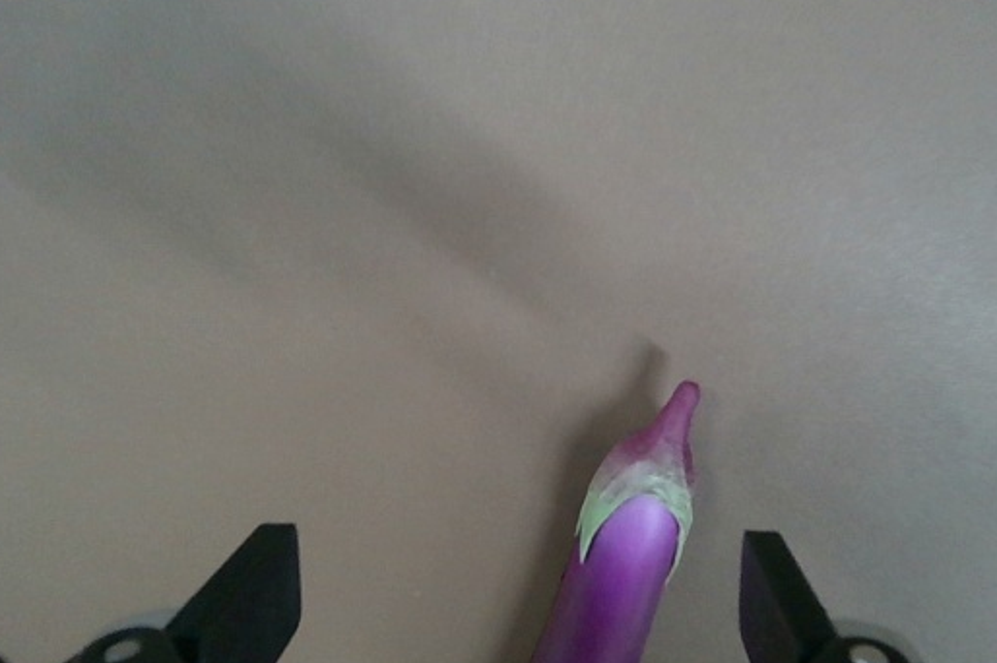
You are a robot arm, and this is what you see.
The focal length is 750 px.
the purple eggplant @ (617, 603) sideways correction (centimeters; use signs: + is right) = +2.7
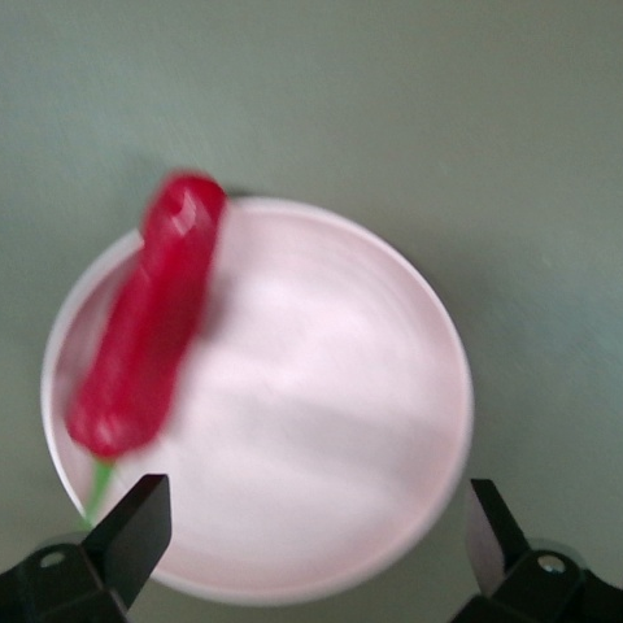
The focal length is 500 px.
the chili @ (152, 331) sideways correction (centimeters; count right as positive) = -7.0
